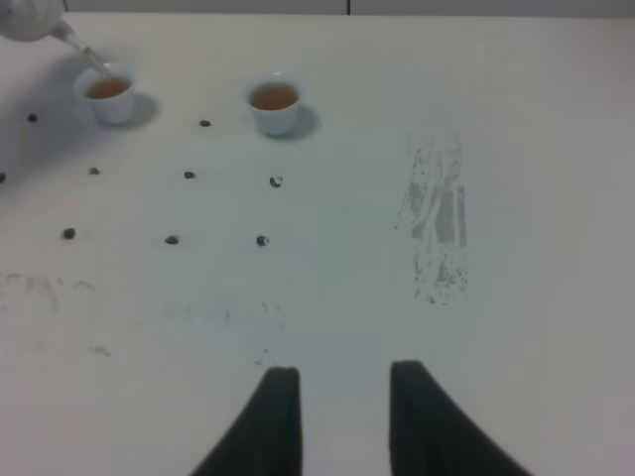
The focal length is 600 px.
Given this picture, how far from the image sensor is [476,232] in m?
0.475

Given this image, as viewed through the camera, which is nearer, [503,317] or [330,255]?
[503,317]

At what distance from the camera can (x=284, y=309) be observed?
1.436ft

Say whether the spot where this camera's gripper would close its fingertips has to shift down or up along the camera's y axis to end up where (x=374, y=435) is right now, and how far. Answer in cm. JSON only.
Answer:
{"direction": "down", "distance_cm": 9.0}

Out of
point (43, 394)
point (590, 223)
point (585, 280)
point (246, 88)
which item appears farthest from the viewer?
point (246, 88)

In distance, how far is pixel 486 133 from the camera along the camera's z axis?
552mm

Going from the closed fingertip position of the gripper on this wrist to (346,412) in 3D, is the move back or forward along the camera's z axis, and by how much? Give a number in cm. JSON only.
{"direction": "forward", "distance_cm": 26.4}

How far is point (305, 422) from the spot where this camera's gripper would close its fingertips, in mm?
273

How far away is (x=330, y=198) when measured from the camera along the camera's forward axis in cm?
50.9

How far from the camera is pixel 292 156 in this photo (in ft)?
1.796

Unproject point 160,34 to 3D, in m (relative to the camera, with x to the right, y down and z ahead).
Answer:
(-0.180, -0.241, 0.697)

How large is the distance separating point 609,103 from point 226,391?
0.442 metres

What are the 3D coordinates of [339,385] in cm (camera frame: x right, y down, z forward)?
(1.6, 9.5, 39.6)

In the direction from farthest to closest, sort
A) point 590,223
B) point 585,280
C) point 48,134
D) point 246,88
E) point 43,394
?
point 48,134, point 246,88, point 590,223, point 585,280, point 43,394

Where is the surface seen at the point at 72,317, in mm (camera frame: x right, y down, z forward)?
(-180, 56, 445)

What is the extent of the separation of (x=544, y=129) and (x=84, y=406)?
0.531 metres

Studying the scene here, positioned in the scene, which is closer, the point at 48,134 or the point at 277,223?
the point at 277,223

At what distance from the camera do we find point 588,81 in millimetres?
593

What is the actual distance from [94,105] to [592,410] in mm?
539

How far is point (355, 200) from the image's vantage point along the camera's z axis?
19.90 inches

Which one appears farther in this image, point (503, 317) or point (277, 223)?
point (277, 223)

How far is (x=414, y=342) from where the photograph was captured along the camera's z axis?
0.414 metres

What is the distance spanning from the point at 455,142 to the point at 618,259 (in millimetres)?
173

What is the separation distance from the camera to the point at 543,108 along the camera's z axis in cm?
57.1

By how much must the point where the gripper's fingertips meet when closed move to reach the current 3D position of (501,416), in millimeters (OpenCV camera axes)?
(111, 78, 257)

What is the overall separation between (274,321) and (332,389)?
0.068m

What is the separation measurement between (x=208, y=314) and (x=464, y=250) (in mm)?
201
